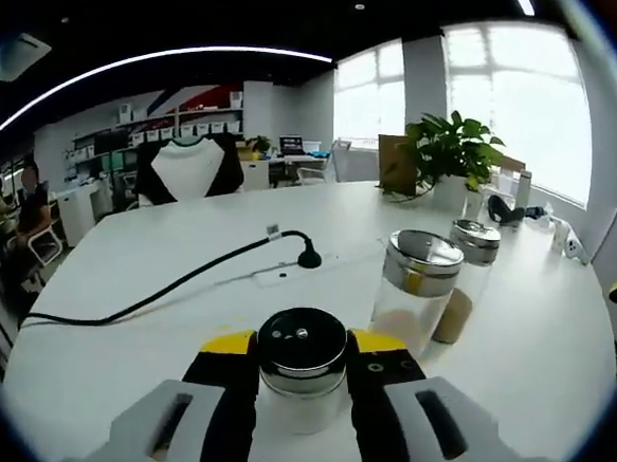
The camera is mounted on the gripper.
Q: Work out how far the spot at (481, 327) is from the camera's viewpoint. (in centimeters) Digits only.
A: 19.7
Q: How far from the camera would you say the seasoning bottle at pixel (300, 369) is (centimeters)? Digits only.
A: 8.3
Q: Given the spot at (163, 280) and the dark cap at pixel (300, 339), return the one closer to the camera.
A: dark cap at pixel (300, 339)
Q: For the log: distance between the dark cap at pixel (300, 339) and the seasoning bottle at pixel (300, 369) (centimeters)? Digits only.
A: 1.7
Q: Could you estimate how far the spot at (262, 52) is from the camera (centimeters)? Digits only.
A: 326.5
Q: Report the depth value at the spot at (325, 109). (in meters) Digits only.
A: 3.980
